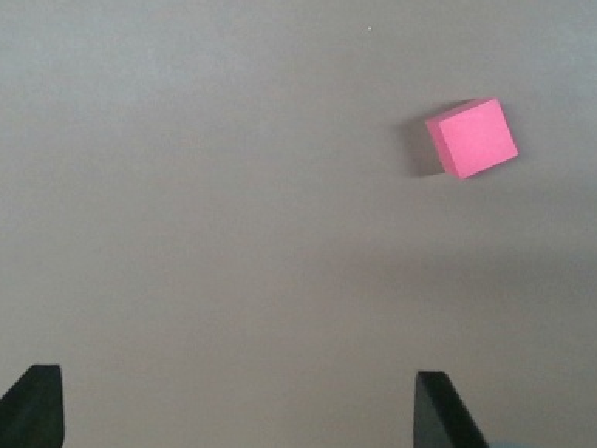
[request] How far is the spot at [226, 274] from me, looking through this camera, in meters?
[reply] Close to 0.660 metres.
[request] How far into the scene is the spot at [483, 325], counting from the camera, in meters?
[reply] That's 0.667 metres.
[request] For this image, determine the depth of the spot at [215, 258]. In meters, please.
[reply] The depth is 0.656 metres.
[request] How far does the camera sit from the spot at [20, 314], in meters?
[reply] Depth: 0.673 metres.
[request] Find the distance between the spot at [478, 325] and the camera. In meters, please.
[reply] 0.667 metres.
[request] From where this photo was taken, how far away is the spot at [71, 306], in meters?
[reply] 0.670 metres, roughly.
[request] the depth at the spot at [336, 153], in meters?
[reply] Looks like 0.632 metres.
